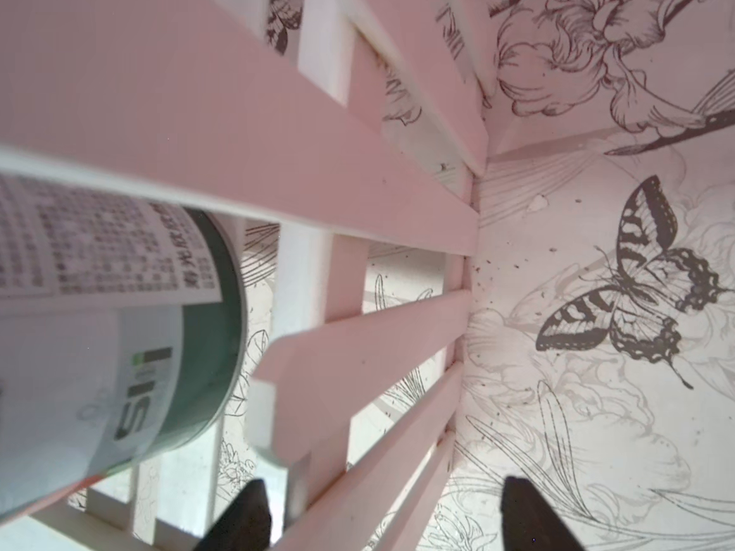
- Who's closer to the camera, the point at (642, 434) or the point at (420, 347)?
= point at (420, 347)
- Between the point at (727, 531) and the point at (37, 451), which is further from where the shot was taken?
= point at (727, 531)
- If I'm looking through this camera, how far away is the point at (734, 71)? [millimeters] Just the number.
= 177
